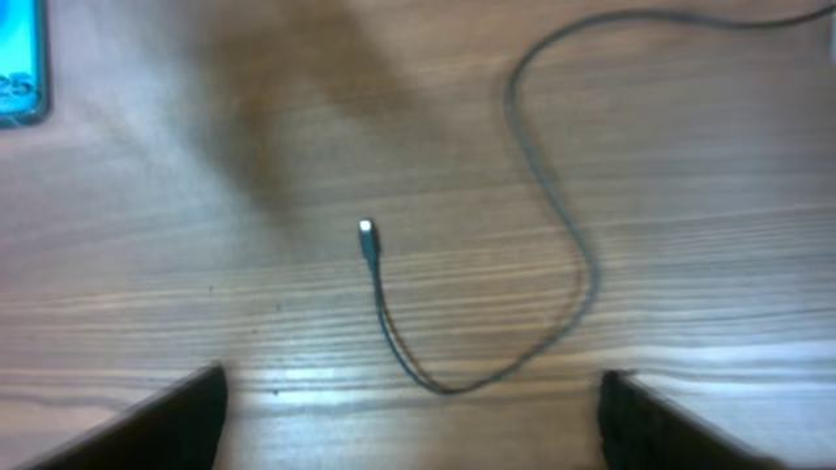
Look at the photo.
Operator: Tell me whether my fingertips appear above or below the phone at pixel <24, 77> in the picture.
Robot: In the picture, the fingertips are below the phone at pixel <24, 77>.
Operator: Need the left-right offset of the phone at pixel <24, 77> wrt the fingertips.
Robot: My estimate is 32.1 centimeters to the left.
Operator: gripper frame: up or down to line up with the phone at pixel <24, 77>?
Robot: Move the gripper up.
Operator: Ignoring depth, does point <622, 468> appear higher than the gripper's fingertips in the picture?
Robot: No.
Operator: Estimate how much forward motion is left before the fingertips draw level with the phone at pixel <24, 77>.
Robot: That'd be 29.2 centimeters.
